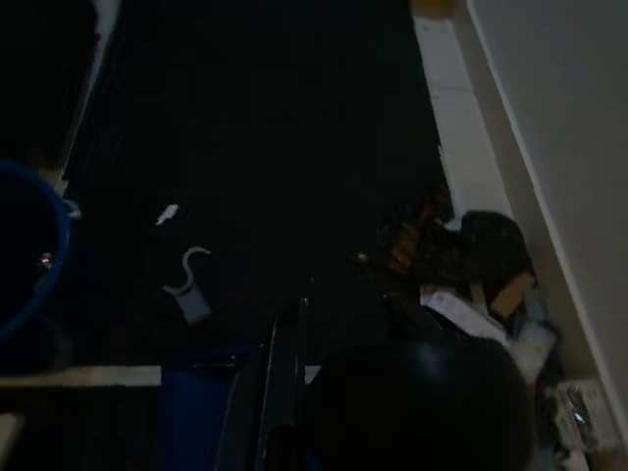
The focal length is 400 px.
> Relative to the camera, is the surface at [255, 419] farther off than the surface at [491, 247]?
no
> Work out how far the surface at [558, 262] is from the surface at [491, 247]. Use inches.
about 6.2 inches
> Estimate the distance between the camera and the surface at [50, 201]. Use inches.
about 20.2 inches
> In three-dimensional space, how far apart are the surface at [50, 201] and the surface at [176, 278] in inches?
about 11.4 inches
